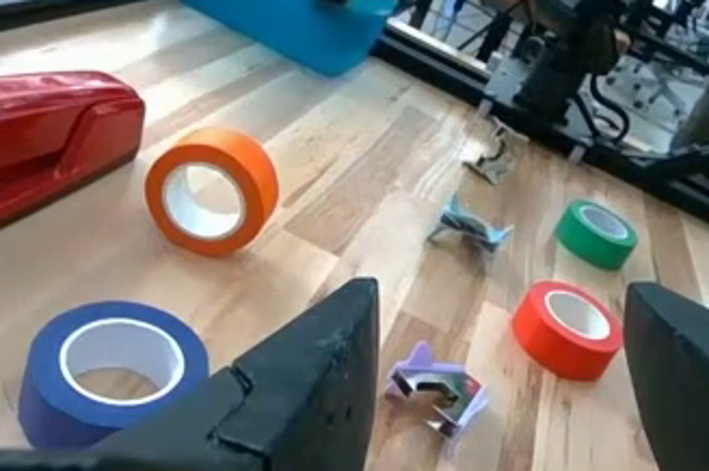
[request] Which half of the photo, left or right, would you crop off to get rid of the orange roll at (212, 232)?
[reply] Left.
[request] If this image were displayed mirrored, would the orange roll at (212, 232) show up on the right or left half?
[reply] Right.
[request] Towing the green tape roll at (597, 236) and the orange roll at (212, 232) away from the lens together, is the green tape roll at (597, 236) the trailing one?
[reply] No.
